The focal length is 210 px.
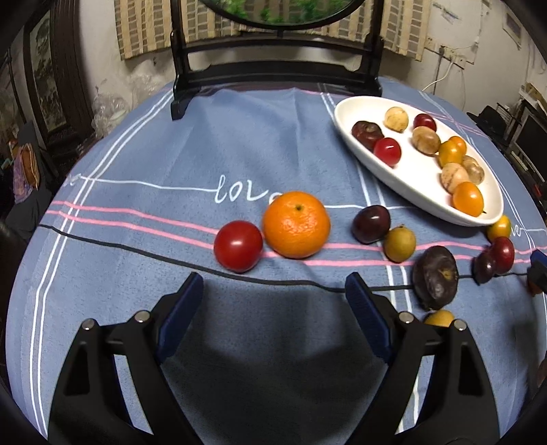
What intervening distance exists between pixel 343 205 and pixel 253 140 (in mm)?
118

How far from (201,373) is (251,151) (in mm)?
195

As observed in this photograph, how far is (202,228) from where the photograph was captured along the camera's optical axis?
15.2 centimetres

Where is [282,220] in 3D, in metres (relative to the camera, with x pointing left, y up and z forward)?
(-0.006, -0.002, 0.126)

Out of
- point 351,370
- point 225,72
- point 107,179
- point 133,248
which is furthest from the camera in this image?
point 225,72

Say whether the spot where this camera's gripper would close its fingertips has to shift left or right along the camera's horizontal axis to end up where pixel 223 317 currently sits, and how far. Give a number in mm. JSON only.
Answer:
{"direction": "left", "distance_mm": 30}

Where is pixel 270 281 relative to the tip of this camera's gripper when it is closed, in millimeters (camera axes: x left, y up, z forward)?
(2, -7, 0)

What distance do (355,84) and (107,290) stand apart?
1.496ft

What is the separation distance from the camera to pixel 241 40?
250 mm

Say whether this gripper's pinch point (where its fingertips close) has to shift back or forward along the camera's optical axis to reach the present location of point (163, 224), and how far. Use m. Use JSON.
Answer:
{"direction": "forward", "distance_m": 0.020}

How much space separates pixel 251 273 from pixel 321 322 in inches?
2.17

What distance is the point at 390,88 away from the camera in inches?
14.86

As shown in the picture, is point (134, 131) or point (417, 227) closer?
point (417, 227)

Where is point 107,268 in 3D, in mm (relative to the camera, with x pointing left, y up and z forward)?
(129, -40, 122)

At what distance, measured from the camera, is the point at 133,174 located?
7.35 inches

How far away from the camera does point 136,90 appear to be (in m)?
0.82

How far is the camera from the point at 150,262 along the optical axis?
0.423ft

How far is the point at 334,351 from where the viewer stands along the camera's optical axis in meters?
0.10

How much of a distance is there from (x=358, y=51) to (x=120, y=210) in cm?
42.0

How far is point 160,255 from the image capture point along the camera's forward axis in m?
0.13

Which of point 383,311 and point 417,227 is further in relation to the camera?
point 417,227

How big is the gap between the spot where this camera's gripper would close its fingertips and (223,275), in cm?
3.3

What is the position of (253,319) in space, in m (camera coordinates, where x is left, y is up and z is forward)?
(0.012, -0.061, 0.115)

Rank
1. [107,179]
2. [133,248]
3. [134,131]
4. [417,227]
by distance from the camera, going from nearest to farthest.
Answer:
[133,248]
[417,227]
[107,179]
[134,131]

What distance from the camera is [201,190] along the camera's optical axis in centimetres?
17.5

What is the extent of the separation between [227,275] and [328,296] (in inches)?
2.62
